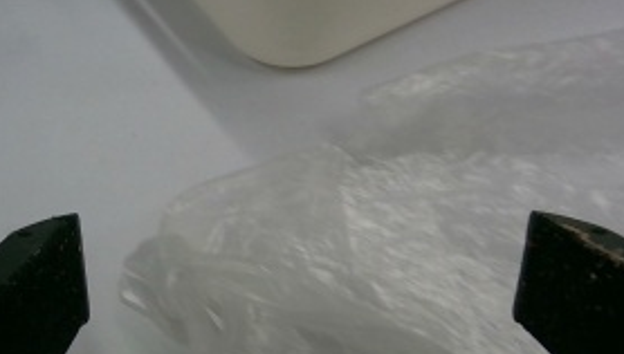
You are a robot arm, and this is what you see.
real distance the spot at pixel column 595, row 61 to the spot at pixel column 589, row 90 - 0.018 metres
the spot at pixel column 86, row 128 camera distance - 0.188 metres
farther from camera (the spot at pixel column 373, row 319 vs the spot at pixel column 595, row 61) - the spot at pixel column 595, row 61
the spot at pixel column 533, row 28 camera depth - 0.227 metres
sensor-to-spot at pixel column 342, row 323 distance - 0.147 metres
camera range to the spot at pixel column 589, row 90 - 0.206 metres
